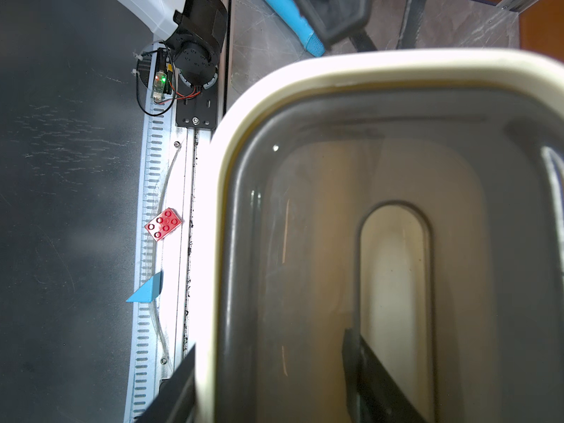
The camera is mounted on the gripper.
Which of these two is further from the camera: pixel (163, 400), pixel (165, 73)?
Pixel (165, 73)
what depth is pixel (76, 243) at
Roughly 0.389 metres
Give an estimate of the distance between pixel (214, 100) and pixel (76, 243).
Roughly 0.323 metres
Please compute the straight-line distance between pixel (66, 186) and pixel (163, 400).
Roughly 0.465 metres
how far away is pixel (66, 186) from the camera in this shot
Roughly 0.388 metres
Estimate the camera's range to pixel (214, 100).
Roughly 0.436 metres
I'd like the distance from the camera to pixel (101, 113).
Roughly 0.402 metres
